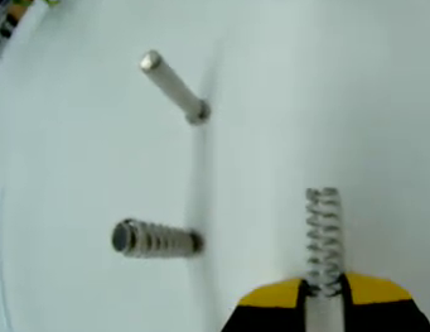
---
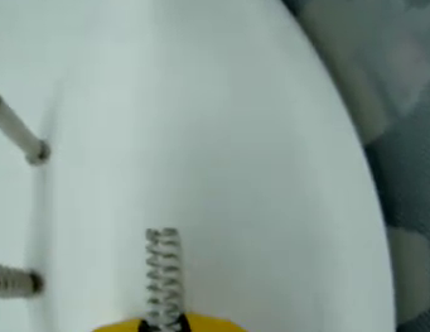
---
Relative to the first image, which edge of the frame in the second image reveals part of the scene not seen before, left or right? right
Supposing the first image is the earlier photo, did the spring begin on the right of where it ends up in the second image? yes
